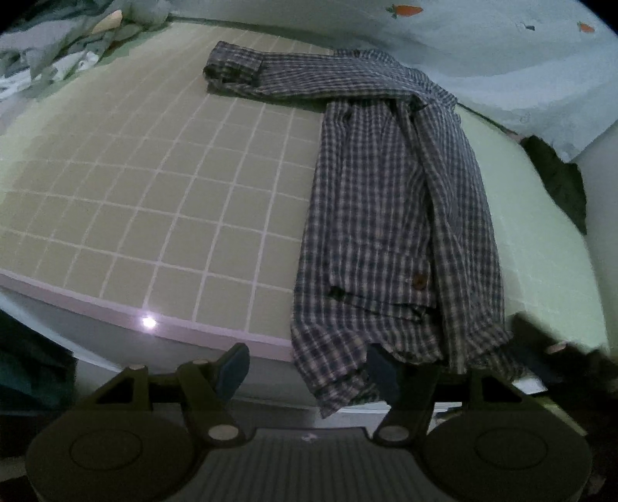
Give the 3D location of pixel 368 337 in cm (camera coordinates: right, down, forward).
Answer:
(4.0, 5.2, 20.6)

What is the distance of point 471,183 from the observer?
32.5 centimetres

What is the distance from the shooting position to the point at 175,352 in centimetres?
18.4

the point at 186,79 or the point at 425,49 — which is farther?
the point at 425,49

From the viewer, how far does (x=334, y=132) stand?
31.1 centimetres

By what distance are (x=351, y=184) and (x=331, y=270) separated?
10.2 cm

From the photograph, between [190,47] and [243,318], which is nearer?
[243,318]

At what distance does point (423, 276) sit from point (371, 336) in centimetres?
7.5

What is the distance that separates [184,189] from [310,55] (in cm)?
33.4

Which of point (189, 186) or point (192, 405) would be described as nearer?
point (192, 405)

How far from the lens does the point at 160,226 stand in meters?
0.211

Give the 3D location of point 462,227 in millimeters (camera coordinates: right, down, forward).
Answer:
(170, -46, 299)

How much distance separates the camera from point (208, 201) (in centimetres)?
23.6

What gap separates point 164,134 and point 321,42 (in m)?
0.455

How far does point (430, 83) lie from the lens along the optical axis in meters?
0.487

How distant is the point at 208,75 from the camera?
1.021ft

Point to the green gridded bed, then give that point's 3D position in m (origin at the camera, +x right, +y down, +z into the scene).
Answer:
(162, 185), at (-0.136, -0.074, 0.230)

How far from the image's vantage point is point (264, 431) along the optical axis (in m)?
0.058
